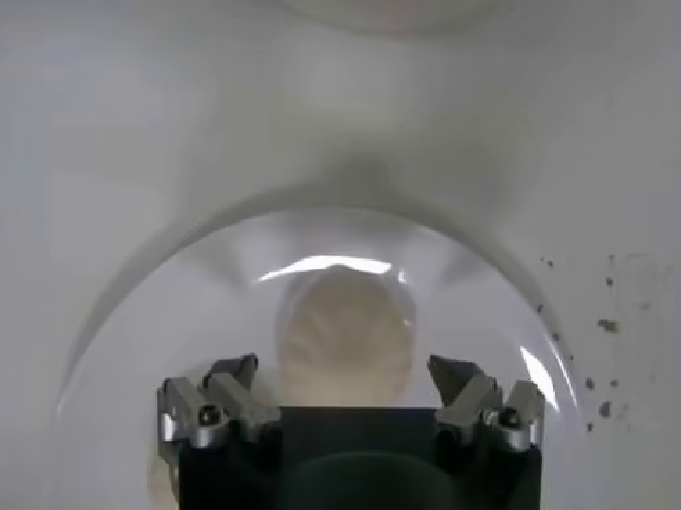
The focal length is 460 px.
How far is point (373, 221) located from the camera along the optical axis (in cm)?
27.2

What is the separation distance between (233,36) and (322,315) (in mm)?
186

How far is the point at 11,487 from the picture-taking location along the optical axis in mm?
252

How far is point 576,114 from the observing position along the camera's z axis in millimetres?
316

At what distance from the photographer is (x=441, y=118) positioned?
30.2 centimetres

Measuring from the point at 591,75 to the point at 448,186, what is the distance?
5.17 inches

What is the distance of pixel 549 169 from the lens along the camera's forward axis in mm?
311

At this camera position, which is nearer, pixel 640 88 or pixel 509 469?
pixel 509 469

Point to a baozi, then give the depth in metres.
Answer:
(344, 337), 0.277 metres

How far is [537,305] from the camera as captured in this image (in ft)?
0.994

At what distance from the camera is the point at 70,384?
0.784ft

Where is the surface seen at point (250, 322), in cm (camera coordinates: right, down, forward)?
(-5.4, 4.0, 26.8)

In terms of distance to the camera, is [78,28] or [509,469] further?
[78,28]

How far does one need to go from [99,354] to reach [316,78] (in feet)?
0.694

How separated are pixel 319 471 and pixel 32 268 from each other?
229 millimetres

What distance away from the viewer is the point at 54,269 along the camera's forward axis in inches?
10.40

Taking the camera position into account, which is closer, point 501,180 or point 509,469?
point 509,469

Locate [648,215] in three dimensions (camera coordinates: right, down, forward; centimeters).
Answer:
(21.1, -2.7, 31.9)
